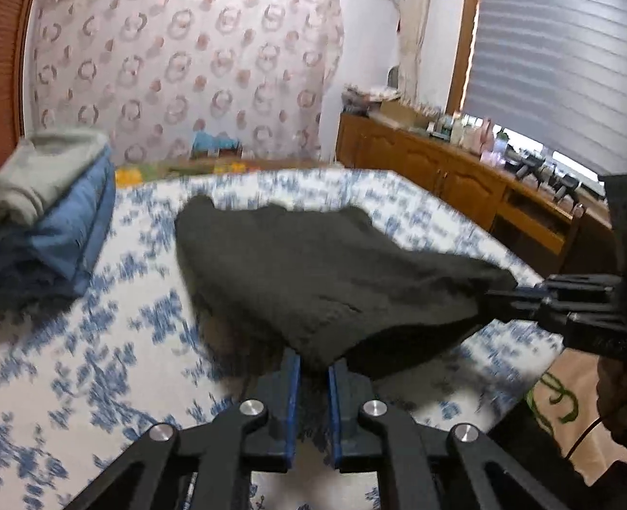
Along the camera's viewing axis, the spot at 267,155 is 214cm out.
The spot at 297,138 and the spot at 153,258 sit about 209cm from each other.
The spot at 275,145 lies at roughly 211cm from the camera.
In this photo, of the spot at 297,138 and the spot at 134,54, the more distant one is the spot at 297,138.
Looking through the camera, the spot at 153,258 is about 26cm away.
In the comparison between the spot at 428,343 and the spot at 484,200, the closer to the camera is the spot at 428,343.
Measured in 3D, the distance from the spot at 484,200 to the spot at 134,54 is 224cm.
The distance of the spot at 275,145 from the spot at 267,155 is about 10cm.
